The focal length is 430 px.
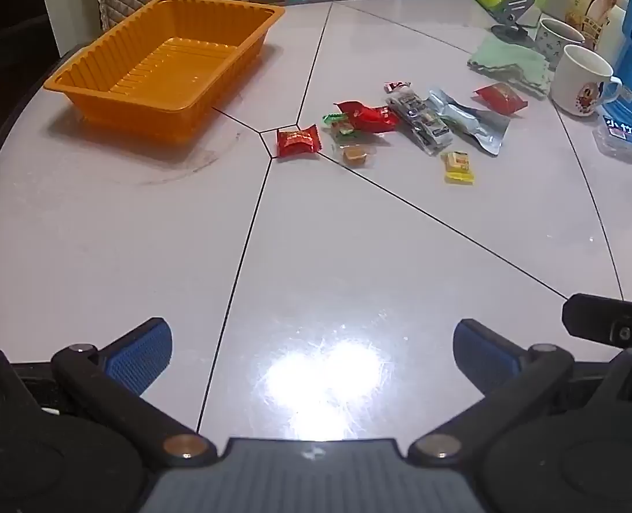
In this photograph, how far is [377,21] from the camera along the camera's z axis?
2.146ft

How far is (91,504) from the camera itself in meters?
0.045

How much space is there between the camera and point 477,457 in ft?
0.194

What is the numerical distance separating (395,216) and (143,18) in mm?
458

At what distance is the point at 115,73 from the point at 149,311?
36.0 centimetres

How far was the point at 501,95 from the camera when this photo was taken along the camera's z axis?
1.633 feet

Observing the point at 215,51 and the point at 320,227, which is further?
the point at 215,51

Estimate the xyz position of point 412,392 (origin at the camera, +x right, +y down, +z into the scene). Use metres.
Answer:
(0.072, 0.104, 0.310)

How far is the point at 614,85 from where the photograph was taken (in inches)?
19.40

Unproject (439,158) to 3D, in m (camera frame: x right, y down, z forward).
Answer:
(0.138, -0.107, 0.458)

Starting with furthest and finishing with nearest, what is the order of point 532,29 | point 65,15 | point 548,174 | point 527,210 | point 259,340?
point 65,15 → point 532,29 → point 548,174 → point 527,210 → point 259,340

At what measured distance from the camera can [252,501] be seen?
5.1cm

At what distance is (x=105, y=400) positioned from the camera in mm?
72

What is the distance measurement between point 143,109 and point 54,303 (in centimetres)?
21.2

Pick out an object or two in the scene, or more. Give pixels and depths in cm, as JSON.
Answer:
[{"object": "yellow packet", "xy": [459, 167], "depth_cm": 43.5}, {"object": "empty orange tray", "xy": [163, 66], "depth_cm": 53.6}, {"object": "small caramel sweet", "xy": [358, 154], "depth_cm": 43.6}, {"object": "dark striped packet", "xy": [420, 118], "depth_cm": 45.5}, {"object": "red twisted wrapper", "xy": [366, 115], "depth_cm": 44.0}, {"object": "red packet", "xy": [296, 141], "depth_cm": 43.4}]

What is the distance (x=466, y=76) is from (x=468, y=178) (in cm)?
23.1

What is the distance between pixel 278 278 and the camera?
0.361 metres

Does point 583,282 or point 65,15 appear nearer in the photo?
point 583,282
